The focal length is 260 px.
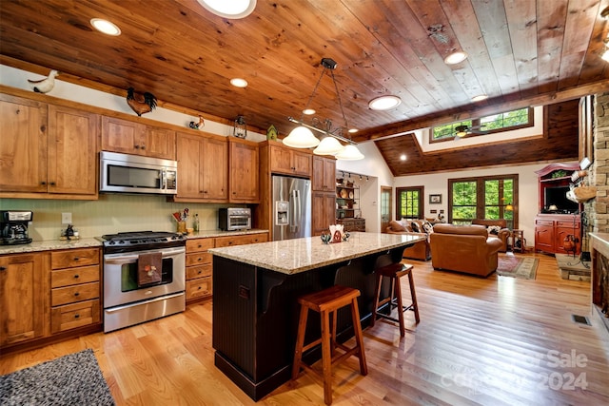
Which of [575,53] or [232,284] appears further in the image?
[575,53]

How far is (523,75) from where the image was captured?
2912 mm

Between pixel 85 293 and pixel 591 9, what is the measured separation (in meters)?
5.01

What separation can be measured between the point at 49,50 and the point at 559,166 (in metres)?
9.29

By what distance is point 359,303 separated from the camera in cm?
270

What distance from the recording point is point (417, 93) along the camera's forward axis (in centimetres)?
336

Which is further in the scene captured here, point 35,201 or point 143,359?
point 35,201

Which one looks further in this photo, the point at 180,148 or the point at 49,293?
the point at 180,148

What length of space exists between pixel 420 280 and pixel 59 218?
5.09 m

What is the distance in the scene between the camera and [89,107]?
9.02 ft

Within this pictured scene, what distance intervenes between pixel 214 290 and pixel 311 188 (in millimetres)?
3024

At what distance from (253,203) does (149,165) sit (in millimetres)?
1669

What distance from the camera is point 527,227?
7.32m

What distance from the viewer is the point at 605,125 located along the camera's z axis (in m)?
3.64

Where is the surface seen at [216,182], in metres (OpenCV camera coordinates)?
(-1.31, -0.31, 3.81)

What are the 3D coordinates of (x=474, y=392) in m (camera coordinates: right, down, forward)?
(1.15, 1.29, 1.74)

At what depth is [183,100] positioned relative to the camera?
353 cm

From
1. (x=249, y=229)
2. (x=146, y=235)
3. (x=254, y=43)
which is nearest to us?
(x=254, y=43)

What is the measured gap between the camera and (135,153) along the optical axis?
121 inches

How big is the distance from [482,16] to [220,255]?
274cm

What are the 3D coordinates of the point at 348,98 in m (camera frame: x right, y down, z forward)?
(0.60, -1.42, 3.48)

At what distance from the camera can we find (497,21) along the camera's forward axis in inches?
81.0

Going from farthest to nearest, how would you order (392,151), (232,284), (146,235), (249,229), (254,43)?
(392,151) → (249,229) → (146,235) → (254,43) → (232,284)
